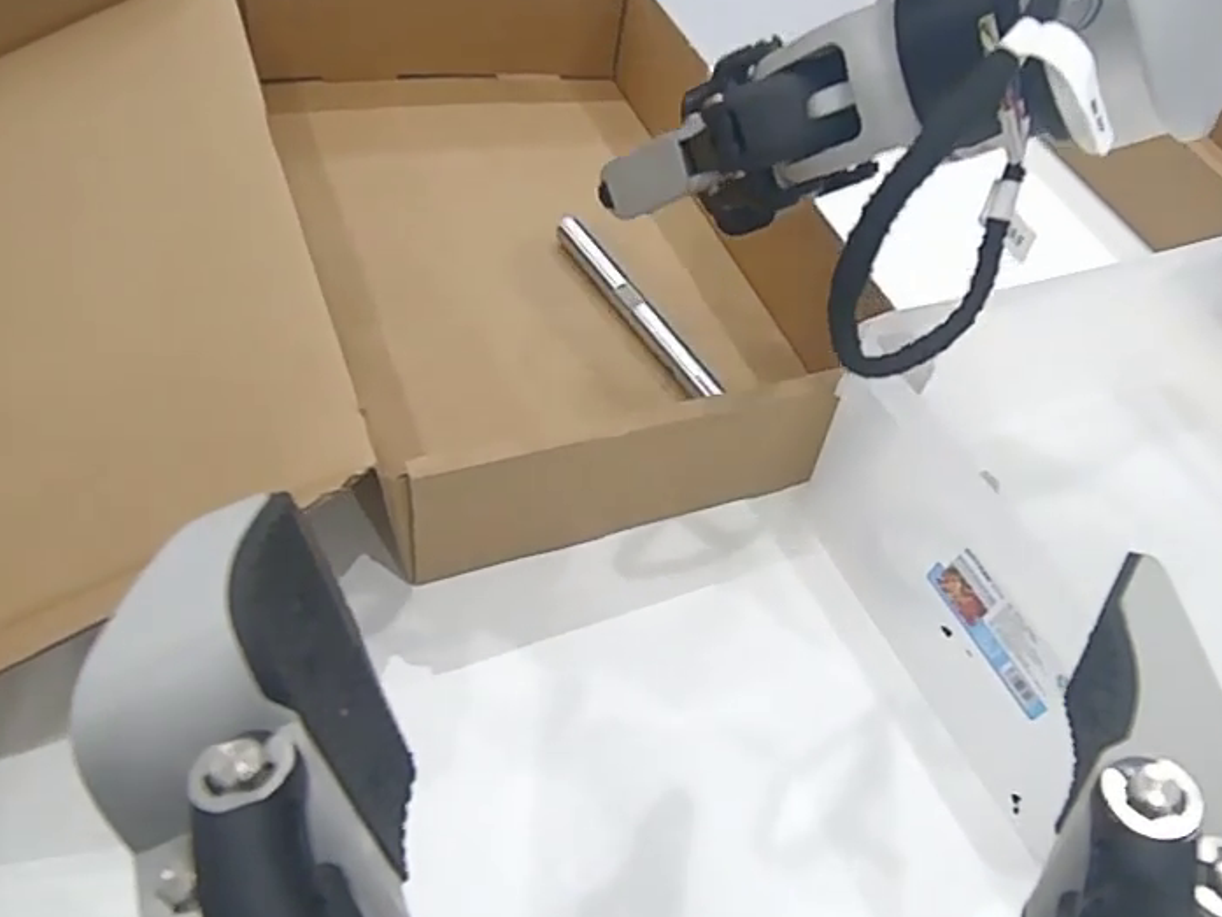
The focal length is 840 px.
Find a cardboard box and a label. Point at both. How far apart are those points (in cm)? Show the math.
Cardboard box: pixel (128, 234), depth ≈ 29.5 cm
Label: pixel (961, 581), depth ≈ 27.7 cm
Difference in the image plane ≈ 31.8 cm
Depth difference = 29.5 - 27.7 = 1.8 cm
Distance = √(difference in the image plane² + depth difference²) = √(31.8² + 1.8²) = 31.9 cm
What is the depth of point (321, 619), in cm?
10.6
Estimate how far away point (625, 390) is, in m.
0.37
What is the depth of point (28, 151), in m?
0.32
